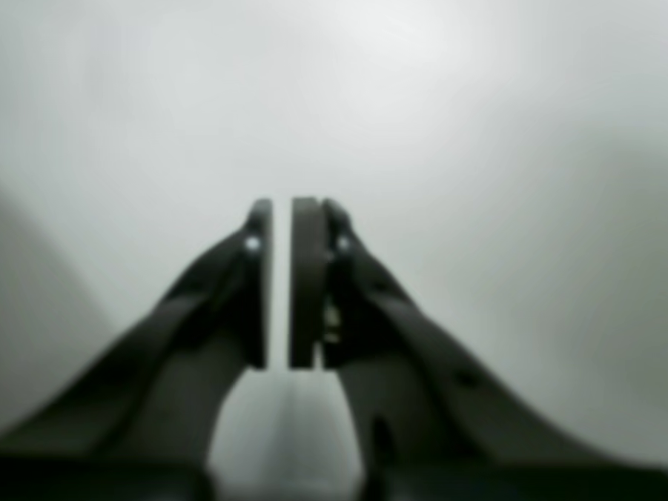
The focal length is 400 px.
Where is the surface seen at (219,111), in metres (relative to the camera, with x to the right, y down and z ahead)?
(-0.063, -0.076, 0.214)

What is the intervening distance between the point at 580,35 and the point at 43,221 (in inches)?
11.72

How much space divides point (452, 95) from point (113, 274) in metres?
0.20

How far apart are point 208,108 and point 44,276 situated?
0.14 m

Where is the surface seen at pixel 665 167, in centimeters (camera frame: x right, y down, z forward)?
(13.7, -3.5, 18.2)

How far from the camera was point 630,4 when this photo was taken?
7.54 inches

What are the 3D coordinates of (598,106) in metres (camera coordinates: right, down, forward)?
(0.114, -0.063, 0.188)

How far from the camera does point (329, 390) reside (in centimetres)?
19.3

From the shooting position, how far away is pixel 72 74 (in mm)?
232

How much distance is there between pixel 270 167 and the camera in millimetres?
207

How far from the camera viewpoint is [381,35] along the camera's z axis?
204 millimetres

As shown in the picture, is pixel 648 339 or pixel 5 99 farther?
pixel 5 99

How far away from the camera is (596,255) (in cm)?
18.2

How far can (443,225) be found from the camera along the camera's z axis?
0.629 feet

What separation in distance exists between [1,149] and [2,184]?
0.077 feet

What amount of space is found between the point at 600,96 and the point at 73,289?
282 millimetres

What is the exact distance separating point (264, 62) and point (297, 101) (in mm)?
31

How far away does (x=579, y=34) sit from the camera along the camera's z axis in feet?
0.63

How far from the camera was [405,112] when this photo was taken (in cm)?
19.9
